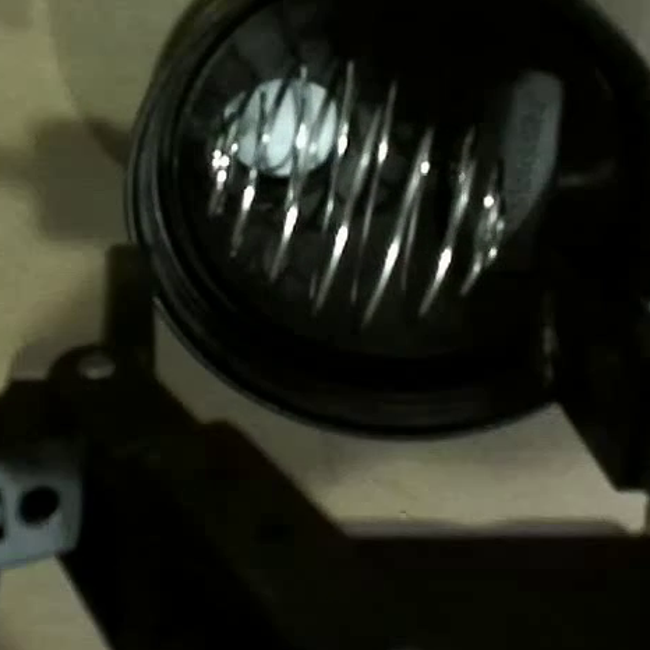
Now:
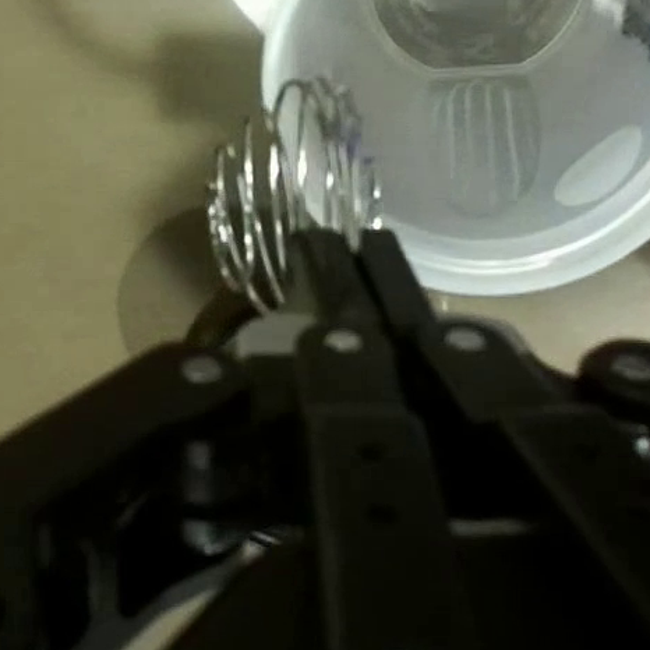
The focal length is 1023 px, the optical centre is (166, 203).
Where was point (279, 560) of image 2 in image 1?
on the gripper
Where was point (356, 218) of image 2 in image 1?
moved
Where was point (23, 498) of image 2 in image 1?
on the gripper
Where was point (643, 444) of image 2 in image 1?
on the gripper
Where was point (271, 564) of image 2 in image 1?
on the gripper
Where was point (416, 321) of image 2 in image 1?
on the gripper
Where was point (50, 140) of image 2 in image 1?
out of view
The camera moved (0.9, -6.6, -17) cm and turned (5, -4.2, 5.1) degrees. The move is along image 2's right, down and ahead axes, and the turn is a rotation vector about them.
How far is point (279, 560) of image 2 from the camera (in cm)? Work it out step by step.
In image 1: it moves with the camera, so can't triangulate
Depth by eye ≈ 9.3 cm
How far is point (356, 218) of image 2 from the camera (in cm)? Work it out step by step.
In image 1: it moved, so can't triangulate
Depth by eye ≈ 19.0 cm
